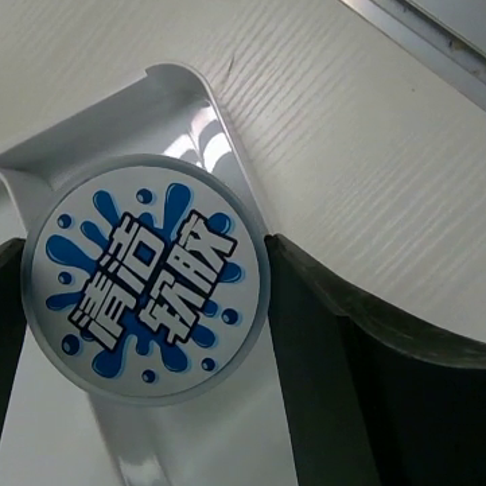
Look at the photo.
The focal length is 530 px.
Width-wise, the blue splash label comes in at 5.6 cm.
The camera sees the blue splash label at a depth of 12.7 cm.
